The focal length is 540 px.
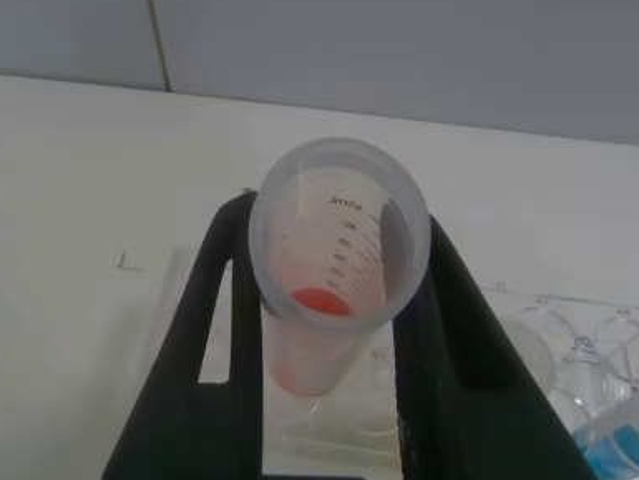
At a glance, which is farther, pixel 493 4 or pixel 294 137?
pixel 294 137

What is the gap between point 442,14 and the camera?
0.342 metres

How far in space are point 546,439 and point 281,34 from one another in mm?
341

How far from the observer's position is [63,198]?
0.369 m

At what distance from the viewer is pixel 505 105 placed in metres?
0.398

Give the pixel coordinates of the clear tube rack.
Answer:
[614,374]

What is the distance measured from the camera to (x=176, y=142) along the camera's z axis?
1.298ft

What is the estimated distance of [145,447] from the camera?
2.81 inches

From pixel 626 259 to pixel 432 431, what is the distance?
330mm

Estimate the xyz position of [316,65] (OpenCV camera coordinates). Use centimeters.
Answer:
(-0.3, -12.4, 38.5)

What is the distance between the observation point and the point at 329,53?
1.234 feet

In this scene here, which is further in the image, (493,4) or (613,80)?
(613,80)

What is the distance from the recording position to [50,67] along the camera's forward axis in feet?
1.350

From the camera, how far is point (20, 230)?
1.163 ft

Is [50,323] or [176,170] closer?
[50,323]

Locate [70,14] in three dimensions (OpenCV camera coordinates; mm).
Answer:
(-177, -160, 368)

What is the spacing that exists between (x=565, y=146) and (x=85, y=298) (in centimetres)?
35.5

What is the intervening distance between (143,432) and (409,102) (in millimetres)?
367
